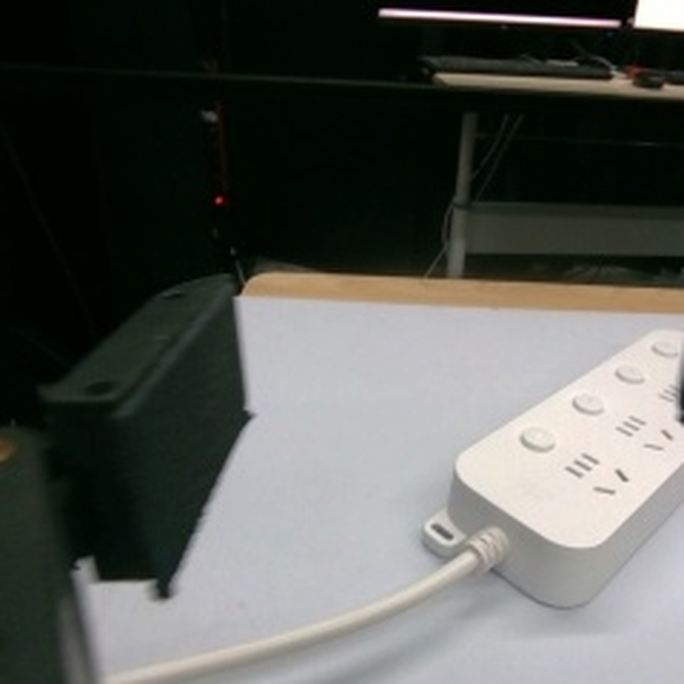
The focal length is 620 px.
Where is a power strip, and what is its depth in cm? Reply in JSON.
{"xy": [591, 463], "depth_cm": 26.9}
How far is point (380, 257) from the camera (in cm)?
206.5
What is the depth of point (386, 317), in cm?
46.6
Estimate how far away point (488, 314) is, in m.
0.479
